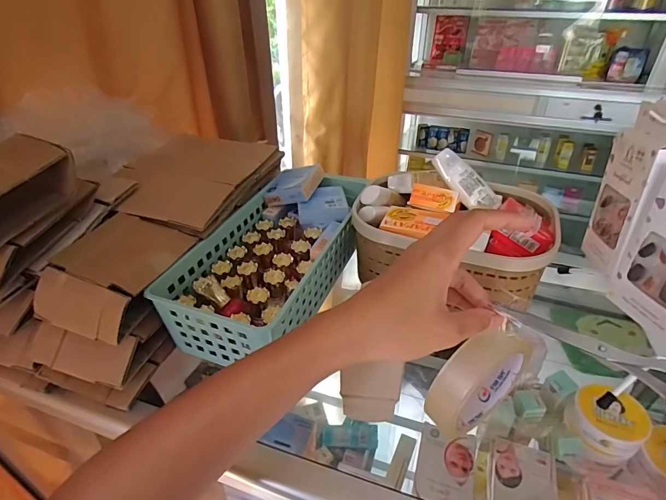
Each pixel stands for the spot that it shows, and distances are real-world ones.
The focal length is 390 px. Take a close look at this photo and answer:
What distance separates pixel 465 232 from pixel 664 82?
5.469 ft

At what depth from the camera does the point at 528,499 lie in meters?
0.456

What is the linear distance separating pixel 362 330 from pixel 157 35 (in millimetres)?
610

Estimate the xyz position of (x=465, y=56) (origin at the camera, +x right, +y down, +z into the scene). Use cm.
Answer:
(59.9, -87.6, 177.3)

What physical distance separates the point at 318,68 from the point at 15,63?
632 millimetres

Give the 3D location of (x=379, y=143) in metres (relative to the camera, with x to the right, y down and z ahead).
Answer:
(0.172, -0.391, 1.435)

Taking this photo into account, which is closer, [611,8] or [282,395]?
[282,395]

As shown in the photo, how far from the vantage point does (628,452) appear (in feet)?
1.558

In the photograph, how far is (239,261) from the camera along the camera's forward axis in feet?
1.438

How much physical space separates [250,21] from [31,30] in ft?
1.100

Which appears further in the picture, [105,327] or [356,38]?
[356,38]

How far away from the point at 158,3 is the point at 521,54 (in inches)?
58.27

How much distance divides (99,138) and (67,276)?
0.786ft

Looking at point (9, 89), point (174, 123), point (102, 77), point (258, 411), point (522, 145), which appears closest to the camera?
point (258, 411)

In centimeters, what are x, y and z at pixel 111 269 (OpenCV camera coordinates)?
(-21.2, 1.9, 37.3)

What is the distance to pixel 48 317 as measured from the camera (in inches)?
14.22

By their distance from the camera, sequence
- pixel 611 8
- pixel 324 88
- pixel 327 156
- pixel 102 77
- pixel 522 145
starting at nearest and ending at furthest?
pixel 102 77, pixel 324 88, pixel 327 156, pixel 611 8, pixel 522 145

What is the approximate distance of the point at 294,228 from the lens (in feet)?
1.651

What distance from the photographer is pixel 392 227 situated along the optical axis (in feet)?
1.350

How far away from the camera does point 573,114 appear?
4.620 ft

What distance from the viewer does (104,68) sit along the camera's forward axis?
1.982 ft

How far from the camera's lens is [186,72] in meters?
0.674
